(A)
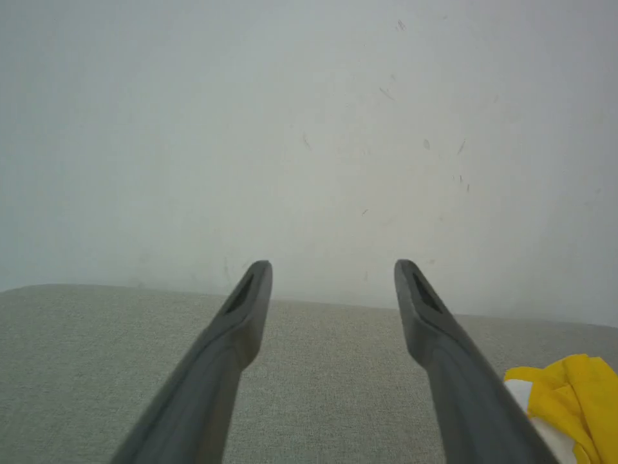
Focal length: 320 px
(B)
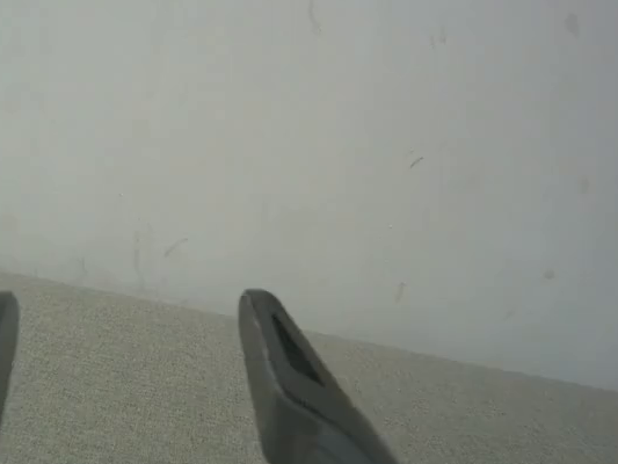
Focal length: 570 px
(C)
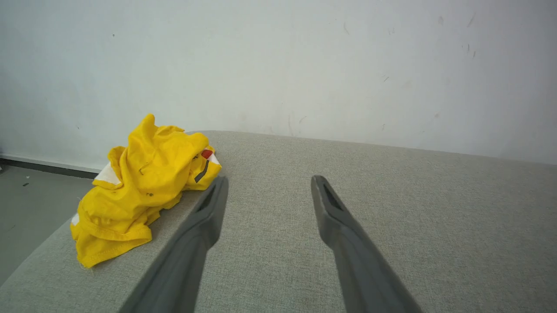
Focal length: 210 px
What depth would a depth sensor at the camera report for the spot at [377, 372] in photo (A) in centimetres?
33.7 centimeters or so.
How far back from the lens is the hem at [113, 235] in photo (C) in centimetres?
I'd say 24.0 centimeters.
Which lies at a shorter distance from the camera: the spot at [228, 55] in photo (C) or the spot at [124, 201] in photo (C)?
The spot at [124, 201] in photo (C), it seems.
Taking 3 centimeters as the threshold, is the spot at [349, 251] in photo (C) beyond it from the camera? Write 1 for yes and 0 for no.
1
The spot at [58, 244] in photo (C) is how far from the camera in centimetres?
Roughly 26.6 centimeters from the viewpoint.
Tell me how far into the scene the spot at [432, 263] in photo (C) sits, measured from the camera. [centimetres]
Estimated at 22.2 centimeters.
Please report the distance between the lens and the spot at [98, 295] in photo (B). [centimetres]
Its depth is about 42.2 centimeters.
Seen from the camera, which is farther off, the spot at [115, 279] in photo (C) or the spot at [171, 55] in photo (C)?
The spot at [171, 55] in photo (C), by depth.
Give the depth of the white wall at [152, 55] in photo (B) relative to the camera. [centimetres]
Approximately 48.8 centimeters.
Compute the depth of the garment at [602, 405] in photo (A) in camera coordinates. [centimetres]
It's 18.7 centimeters away.
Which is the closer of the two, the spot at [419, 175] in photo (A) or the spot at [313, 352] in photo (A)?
The closer one is the spot at [313, 352] in photo (A).
